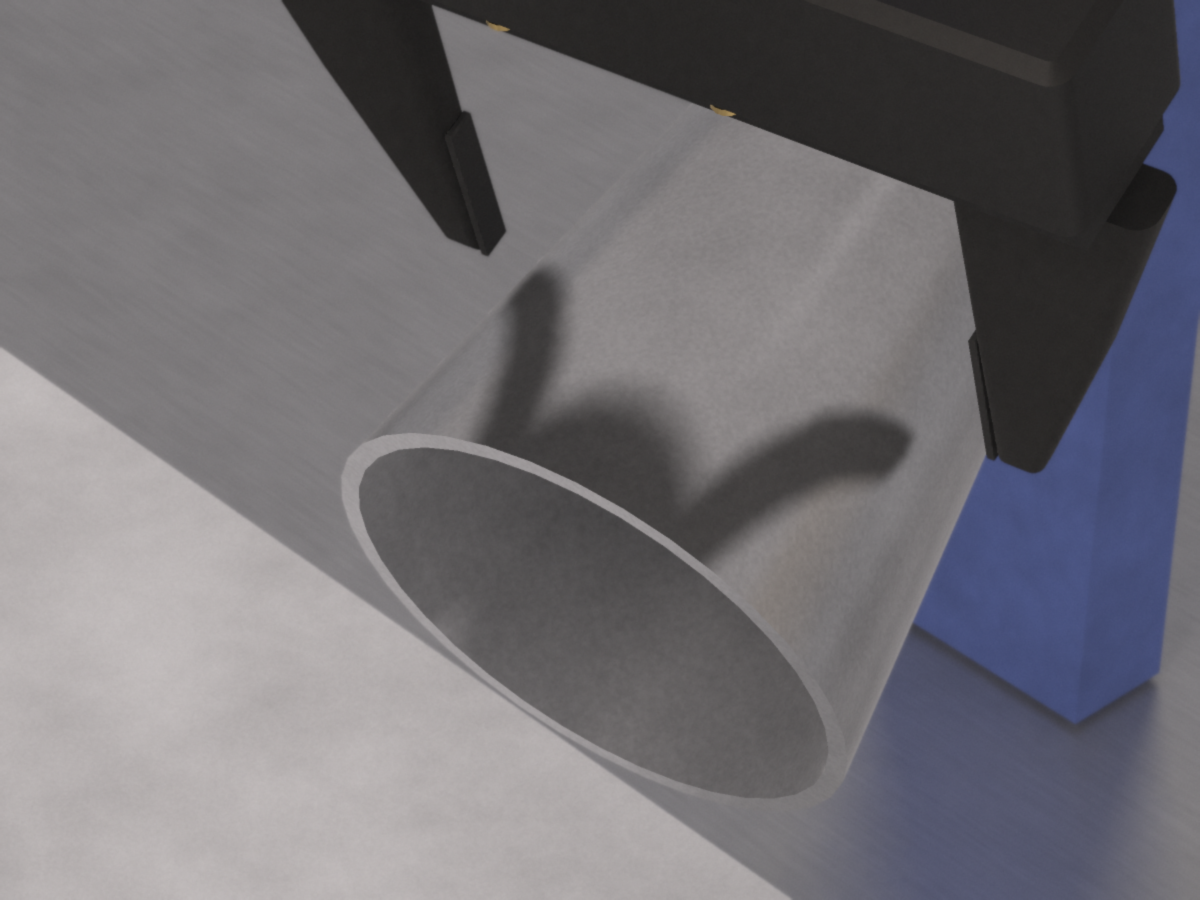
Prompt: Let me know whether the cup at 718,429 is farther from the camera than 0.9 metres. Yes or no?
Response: No

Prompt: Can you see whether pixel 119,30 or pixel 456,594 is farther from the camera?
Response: Pixel 119,30

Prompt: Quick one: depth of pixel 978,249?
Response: 0.54 metres

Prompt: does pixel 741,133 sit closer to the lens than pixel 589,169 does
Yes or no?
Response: Yes

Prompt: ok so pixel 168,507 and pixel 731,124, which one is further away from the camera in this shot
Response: Pixel 168,507

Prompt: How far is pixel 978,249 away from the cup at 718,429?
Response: 0.05 metres

